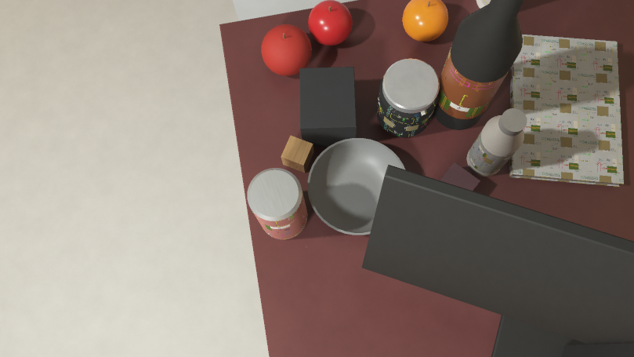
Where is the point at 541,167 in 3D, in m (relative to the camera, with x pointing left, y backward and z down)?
(-0.312, -0.781, -0.015)

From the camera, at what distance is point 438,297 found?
2.456 ft

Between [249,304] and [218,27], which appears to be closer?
[249,304]

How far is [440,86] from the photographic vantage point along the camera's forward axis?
0.755 m

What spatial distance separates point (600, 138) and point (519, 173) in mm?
129

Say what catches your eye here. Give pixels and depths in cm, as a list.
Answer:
- bottle (497, 143): 69.3 cm
- bowl (349, 183): 79.6 cm
- box (327, 105): 75.6 cm
- jar (407, 97): 73.0 cm

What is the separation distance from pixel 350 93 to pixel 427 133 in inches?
5.40

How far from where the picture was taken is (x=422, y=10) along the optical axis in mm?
808

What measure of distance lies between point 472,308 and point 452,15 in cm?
44.3

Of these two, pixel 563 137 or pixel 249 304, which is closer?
pixel 563 137

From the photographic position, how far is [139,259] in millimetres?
1573

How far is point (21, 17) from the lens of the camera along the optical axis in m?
1.818

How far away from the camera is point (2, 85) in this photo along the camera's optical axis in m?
1.749

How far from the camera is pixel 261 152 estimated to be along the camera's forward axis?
2.687ft

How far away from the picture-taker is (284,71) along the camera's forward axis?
813 mm

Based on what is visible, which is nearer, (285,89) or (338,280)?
(338,280)

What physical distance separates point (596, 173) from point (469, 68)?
0.269 m

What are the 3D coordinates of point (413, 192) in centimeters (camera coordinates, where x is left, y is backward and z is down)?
(-5.9, -34.3, 0.9)
